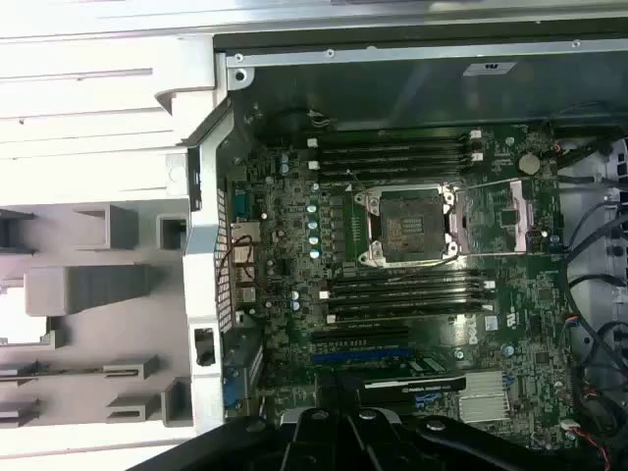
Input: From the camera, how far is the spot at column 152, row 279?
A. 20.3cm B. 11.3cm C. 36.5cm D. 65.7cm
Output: C
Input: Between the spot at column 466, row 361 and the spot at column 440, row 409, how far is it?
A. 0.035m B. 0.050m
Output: B
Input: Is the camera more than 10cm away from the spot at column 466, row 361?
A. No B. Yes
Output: B
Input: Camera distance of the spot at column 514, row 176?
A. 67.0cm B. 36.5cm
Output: B
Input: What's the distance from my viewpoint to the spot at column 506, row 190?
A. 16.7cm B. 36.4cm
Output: B
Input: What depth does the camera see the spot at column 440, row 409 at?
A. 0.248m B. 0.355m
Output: B
